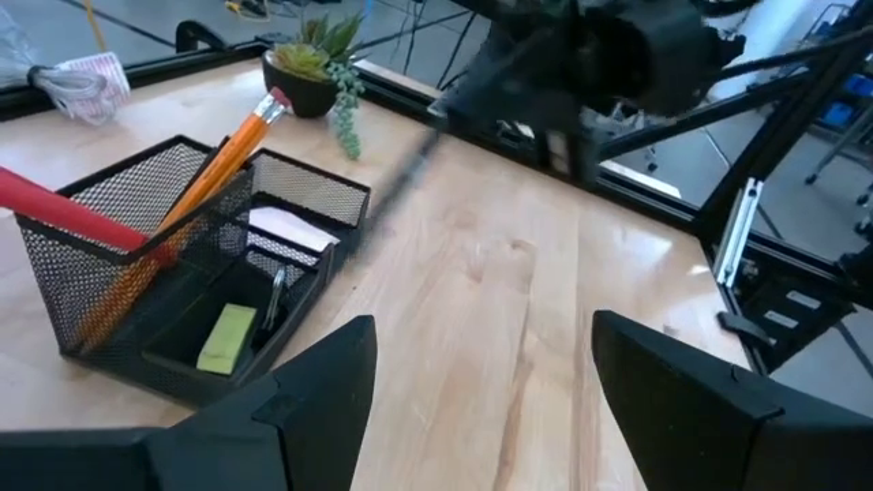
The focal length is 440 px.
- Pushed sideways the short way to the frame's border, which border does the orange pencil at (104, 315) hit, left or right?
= left
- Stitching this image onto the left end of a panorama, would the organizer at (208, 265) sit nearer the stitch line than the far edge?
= no
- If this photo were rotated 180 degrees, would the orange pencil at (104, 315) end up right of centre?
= yes
